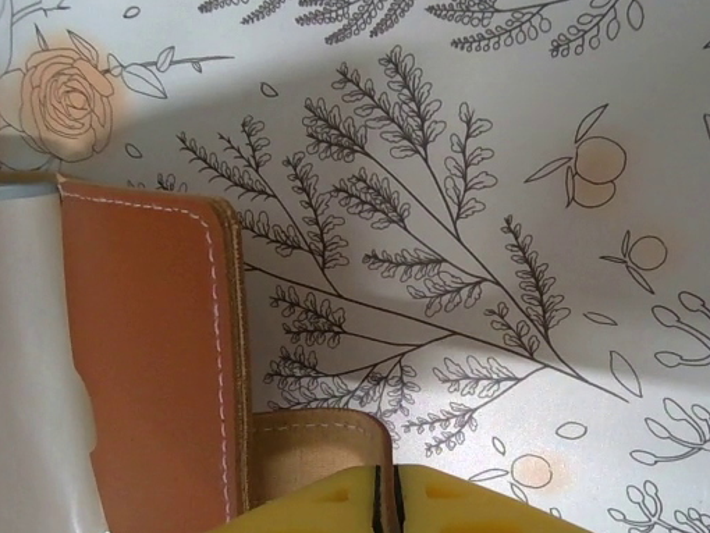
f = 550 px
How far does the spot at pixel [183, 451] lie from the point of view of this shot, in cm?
The distance between the lens and the spot at pixel [183, 451] is 10.6 cm.
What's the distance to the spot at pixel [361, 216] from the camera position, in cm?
In camera coordinates, the spot at pixel [361, 216] has a depth of 11.8 cm.
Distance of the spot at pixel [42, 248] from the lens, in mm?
From the lens, the spot at pixel [42, 248] is about 116 mm away.
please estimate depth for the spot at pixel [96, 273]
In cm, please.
Along the camera's viewing axis, the spot at pixel [96, 273] is 10.7 cm out.
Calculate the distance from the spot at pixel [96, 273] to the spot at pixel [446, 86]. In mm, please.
The spot at pixel [96, 273] and the spot at pixel [446, 86] sit about 77 mm from each other.
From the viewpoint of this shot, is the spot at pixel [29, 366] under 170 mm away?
yes
